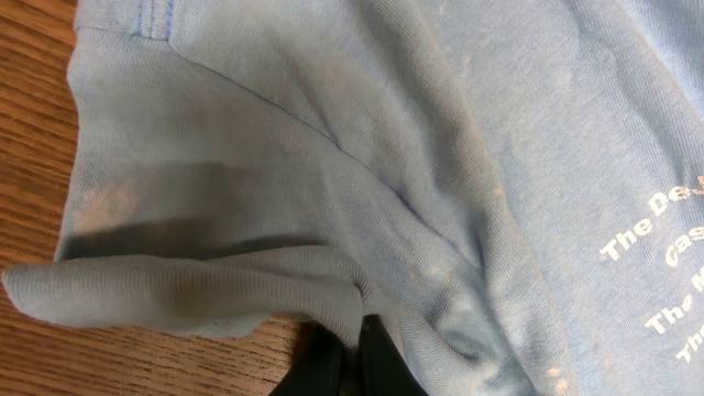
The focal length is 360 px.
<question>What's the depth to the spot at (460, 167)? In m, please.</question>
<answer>Roughly 0.11m.</answer>
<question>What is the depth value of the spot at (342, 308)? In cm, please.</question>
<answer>Roughly 9cm.</answer>
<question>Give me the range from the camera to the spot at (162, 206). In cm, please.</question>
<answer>Roughly 11cm.</answer>
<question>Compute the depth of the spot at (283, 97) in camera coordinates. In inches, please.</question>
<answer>Roughly 4in.</answer>
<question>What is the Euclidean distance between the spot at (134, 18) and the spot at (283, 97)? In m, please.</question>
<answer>Roughly 0.04m.</answer>
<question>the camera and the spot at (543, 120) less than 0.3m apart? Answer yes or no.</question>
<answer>Yes.</answer>
